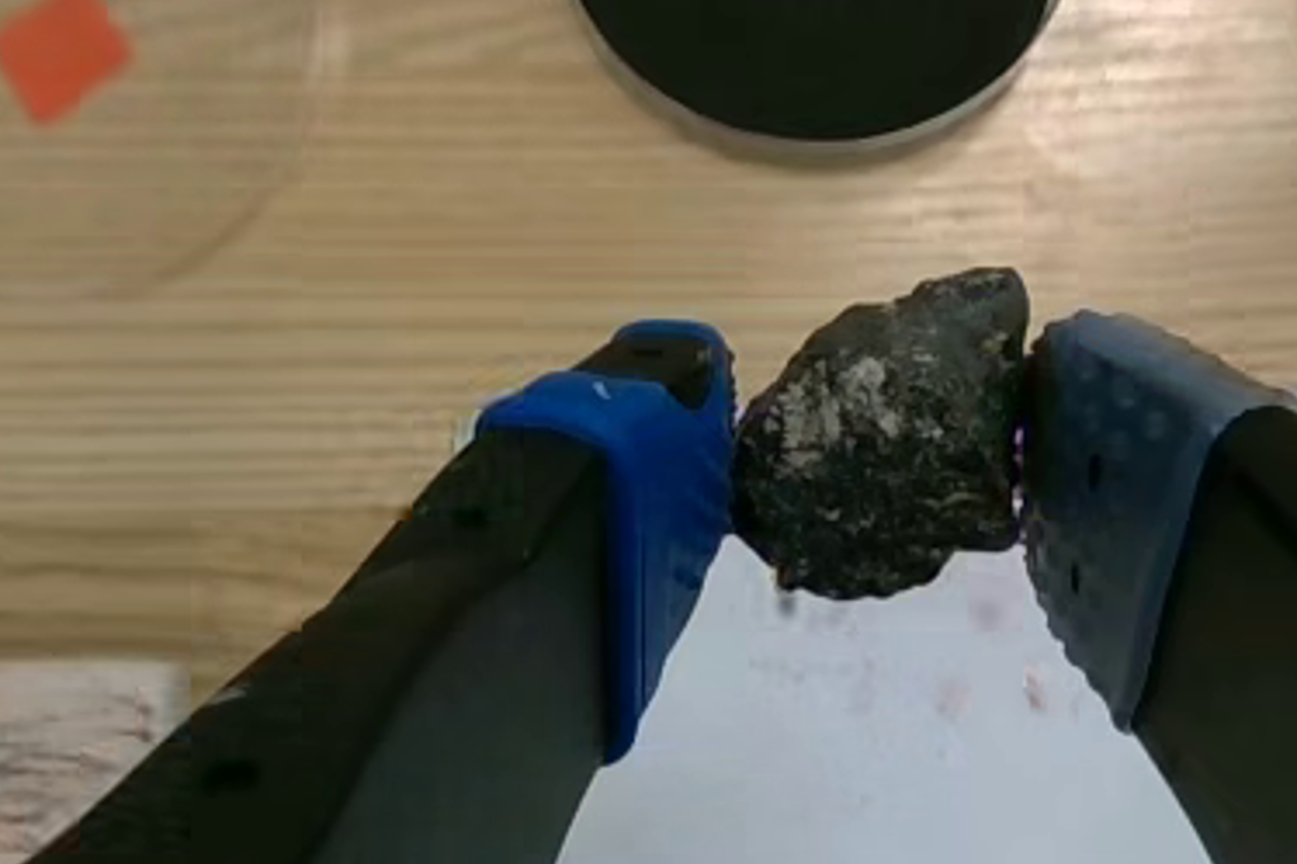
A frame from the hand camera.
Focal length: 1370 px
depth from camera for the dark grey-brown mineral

Approximately 5 in.

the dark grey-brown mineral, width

Approximately 1 in.

